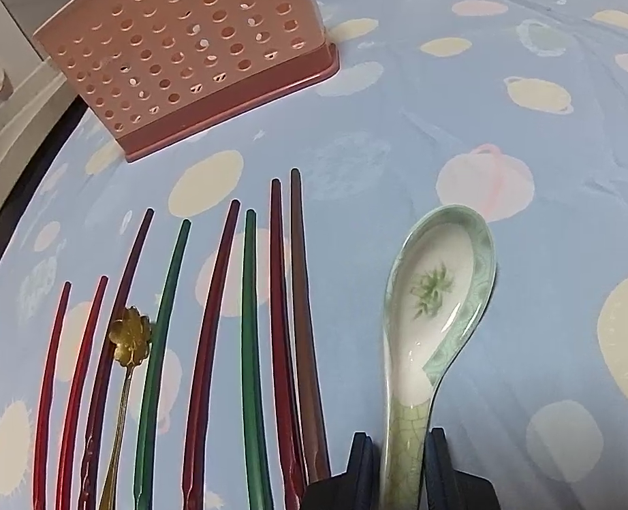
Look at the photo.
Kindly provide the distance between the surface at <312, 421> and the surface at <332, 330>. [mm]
34 mm.
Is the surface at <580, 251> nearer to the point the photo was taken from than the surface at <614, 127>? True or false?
True.
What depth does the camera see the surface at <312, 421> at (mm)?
130 mm.
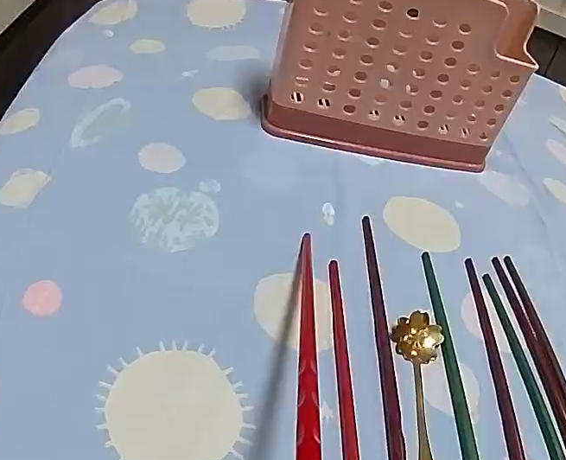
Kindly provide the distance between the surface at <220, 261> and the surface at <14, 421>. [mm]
136 mm.
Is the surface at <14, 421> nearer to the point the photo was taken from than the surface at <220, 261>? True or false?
True.
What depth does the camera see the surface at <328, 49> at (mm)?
347 mm.
